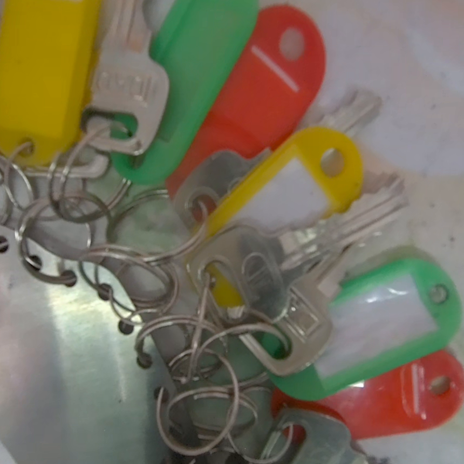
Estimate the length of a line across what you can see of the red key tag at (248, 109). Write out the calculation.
Physical span ≈ 1.9 cm
Opposite edges: (219, 93), (290, 133)
Apparent span = sqrt((290 - 219)^2 + (133 - 93)^2) = 81 px
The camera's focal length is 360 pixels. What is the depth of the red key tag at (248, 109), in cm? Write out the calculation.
Distance from the camera = focal length * physical span / apparent span = 360 * 1.9 / 81 = 8.4 cm
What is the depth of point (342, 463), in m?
0.099
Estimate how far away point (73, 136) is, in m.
0.085
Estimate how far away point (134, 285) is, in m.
0.096
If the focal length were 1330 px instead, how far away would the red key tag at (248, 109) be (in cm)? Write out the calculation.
Distance from the camera = focal length * physical span / apparent span = 1330 * 1.9 / 81 = 31.2 cm
